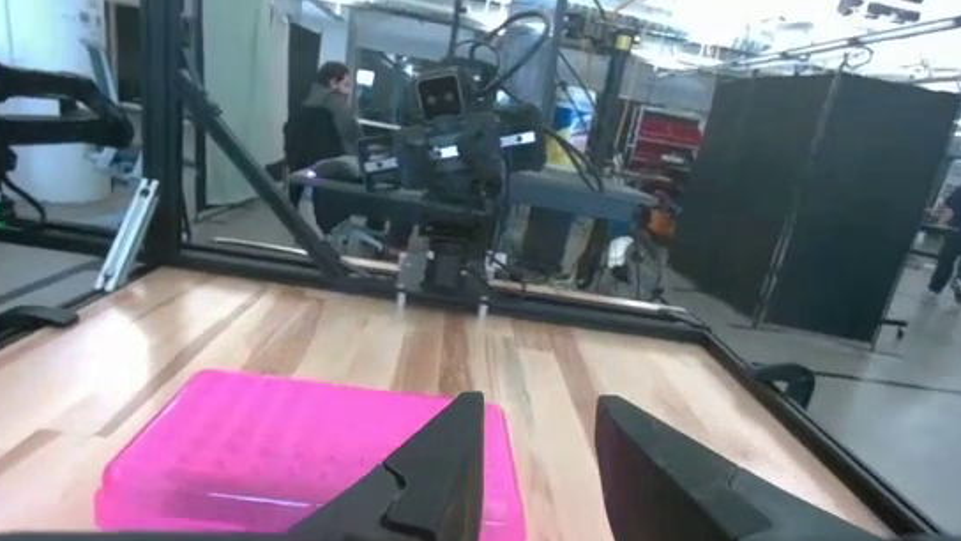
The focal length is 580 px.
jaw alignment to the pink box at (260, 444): left 13 centimetres; down 11 centimetres
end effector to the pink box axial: 16 centimetres
